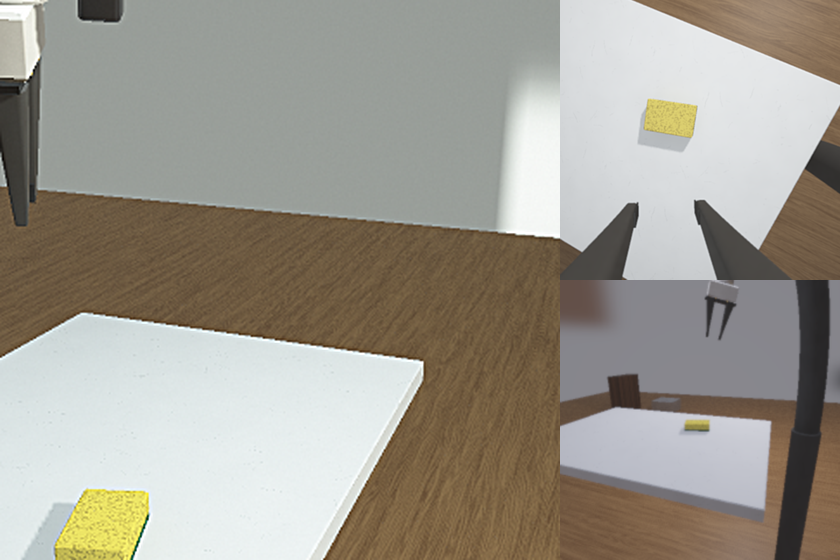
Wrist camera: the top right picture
need to line up on the sponge seen at [670, 117], how much each way
That's 11mm right and 49mm up.

Give me the range from the camera to the sponge seen at [670, 117].
It's roughly 423mm from the lens.

